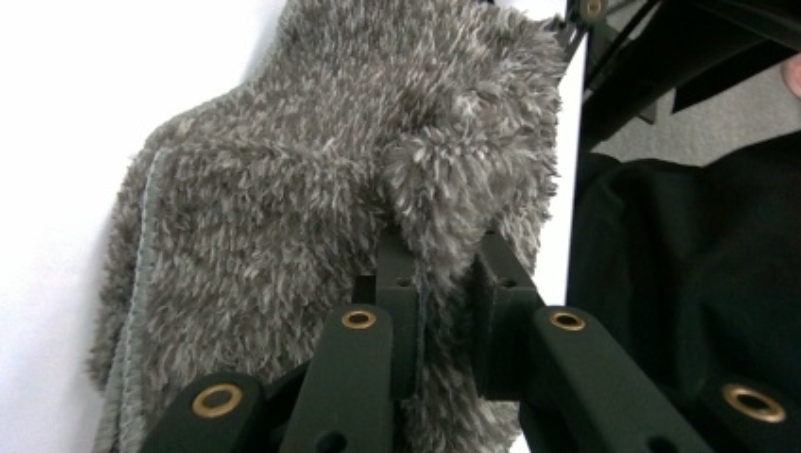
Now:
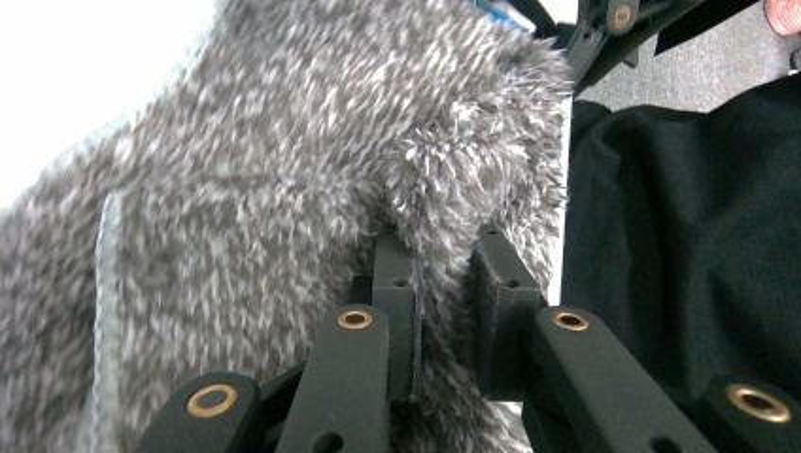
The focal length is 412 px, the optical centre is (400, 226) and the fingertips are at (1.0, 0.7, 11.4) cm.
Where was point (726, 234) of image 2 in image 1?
[715, 269]
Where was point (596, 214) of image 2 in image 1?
[602, 250]
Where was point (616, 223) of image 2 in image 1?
[619, 258]
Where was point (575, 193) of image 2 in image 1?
[584, 230]
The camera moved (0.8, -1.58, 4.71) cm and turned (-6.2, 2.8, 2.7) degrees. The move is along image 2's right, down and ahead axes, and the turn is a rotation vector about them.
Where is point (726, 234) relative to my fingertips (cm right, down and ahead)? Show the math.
Same point in image 1: (715, 269)
Lens distortion: small
With the camera's turn undone = (715, 269) rotated by (6.2, -2.8, -2.7) degrees = (684, 210)
Parallax in x = 684 − 726 = -42 px
Pixels from centre = 684 − 400 = 284 px
Depth = (focal length × move right − pixels from centre × move ahead) ÷ parallax = (412 × 0.8 − 284 × 4.71) ÷ (-42) = (329.6 − 1337.64) ÷ (-42) = -1008.04 ÷ (-42) = 24.0 cm
Right of the camera ≈ 19.2 cm
Down from the camera ≈ 0.5 cm
From the fingertips = (right, down, depth) − fingertips = (19.2, 0.5, 24.0) − (1.0, 0.7, 11.4) = (18.2, -0.2, 12.6) cm
Between the fingers? no
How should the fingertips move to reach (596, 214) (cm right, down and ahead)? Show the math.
Same point in image 1: (602, 250)
Lens distortion: small
With the camera's turn undone = (602, 250) rotated by (6.2, -2.8, -2.7) degrees = (578, 196)
Parallax in x = 578 − 596 = -18 px
Pixels from centre = 578 − 400 = 178 px
Depth = (focal length × move right − pixels from centre × move ahead) ÷ parallax = (412 × 0.8 − 178 × 4.71) ÷ (-18) = (329.6 − 838.38) ÷ (-18) = -508.78 ÷ (-18) = 28.3 cm
Right of the camera = (x − centre x) × depth ÷ focal length = (596 − 400) × 28.3 ÷ 412 = 13.5 cm
Down from the camera = (y − centre y) × depth ÷ focal length = (214 − 226) × 28.3 ÷ 412 = -0.8 cm
From the fingertips = (right, down, depth) − fingertips = (13.5, -0.8, 28.3) − (1.0, 0.7, 11.4) = (12.5, -1.5, 16.9) cm
Between the fingers? no
